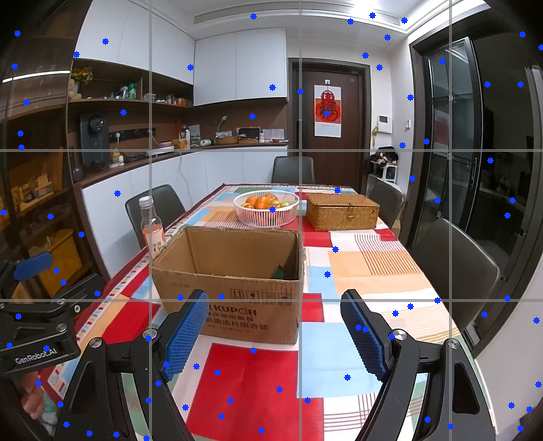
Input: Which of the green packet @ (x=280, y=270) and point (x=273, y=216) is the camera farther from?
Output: point (x=273, y=216)
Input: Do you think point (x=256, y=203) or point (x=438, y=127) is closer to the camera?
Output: point (x=256, y=203)
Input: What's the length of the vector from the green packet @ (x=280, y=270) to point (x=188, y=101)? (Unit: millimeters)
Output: 2448
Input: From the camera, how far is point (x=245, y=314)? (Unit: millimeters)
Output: 287
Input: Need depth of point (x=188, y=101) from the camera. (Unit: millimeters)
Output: 1928
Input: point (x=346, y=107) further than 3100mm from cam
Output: No
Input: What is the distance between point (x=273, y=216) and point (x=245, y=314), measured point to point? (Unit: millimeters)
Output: 466
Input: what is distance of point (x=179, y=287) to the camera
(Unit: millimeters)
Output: 278
